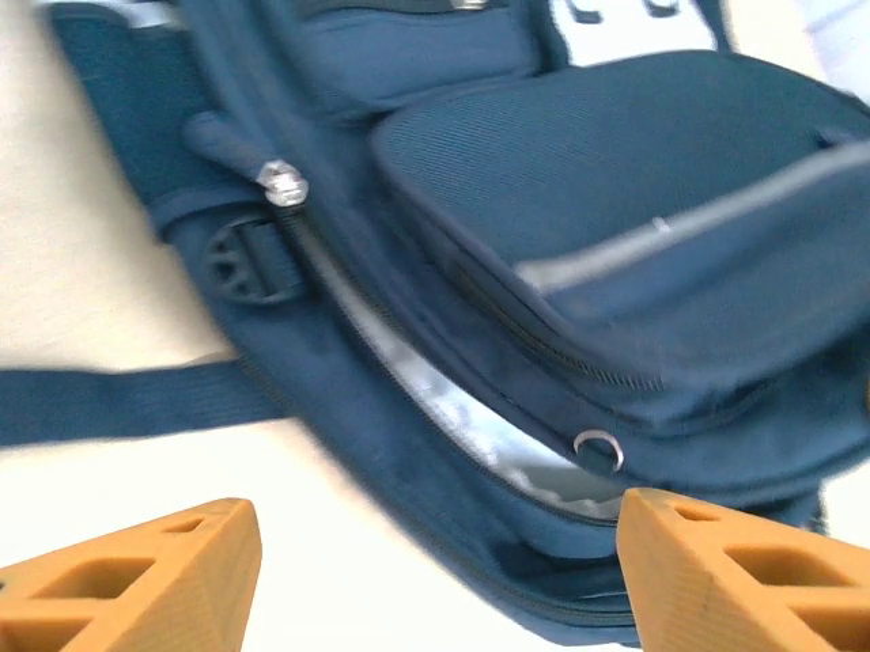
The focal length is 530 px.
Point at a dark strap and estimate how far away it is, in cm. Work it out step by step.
Position in the image: (46, 406)
Edge pixels: (142, 371), (146, 436)
Size in the image = √((146 - 142)² + (436 - 371)²) = 65 px
Physical size ≈ 2.2 cm
Depth = focal length × physical size / size in the image = 530 × 2.2 / 65 = 17.9 cm
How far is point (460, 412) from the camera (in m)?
0.18
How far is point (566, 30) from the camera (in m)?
0.25
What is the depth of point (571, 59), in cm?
24.8
